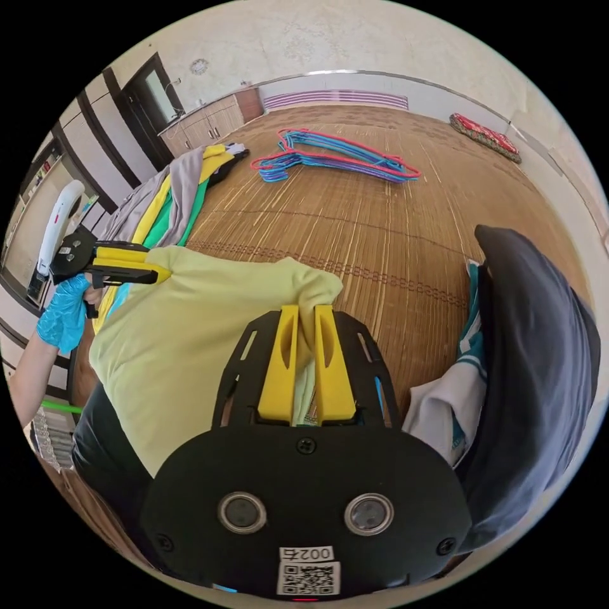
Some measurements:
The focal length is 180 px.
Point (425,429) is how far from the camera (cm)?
Approximately 12.2 cm.
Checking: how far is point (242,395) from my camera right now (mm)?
Its depth is about 63 mm.
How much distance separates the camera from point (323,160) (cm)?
That's 33.0 cm.
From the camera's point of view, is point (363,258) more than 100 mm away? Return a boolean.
True
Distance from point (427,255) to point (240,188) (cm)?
My estimate is 44.0 cm.
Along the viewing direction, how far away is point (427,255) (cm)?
Point (427,255) sits about 22.9 cm away.
